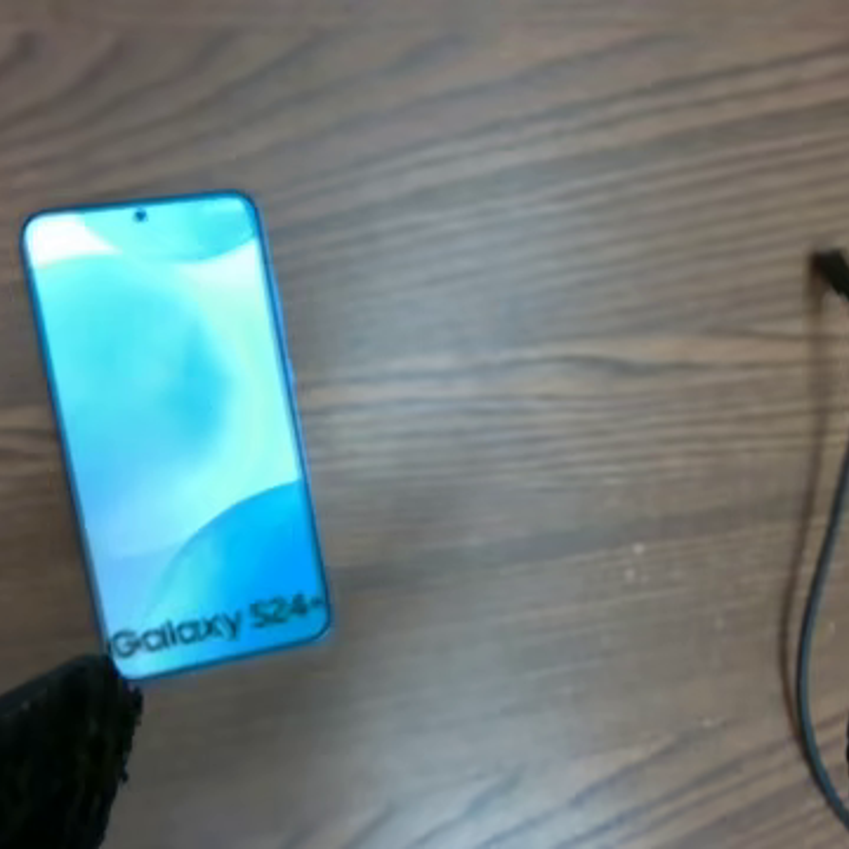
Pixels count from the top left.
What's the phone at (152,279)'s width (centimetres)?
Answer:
7.6 cm
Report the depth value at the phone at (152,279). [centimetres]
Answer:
25.7 cm
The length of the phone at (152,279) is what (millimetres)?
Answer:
159 mm
